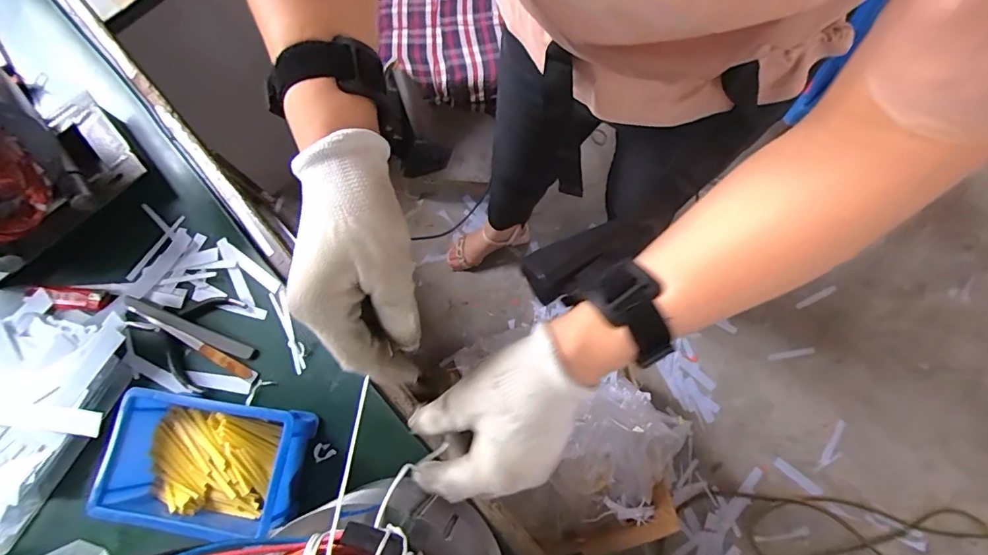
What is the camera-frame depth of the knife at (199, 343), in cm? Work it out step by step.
Opposite edges: (125, 302), (252, 356)
Actual size parallel to the image plane ≈ 12.6 cm
Size in the image = √((252 - 125)² + (356 - 302)²) = 138 px
Focal length ≈ 470 px
Depth = focal length · actual size / size in the image = 470 · 12.6 / 138 = 42.9 cm
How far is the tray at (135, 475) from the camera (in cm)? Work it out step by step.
Opposite edges: (98, 469), (295, 508)
Actual size parallel to the image plane ≈ 16.2 cm
Size in the image = √((295 - 98)² + (508 - 469)²) = 201 px
Depth = focal length · actual size / size in the image = 470 · 16.2 / 201 = 37.9 cm
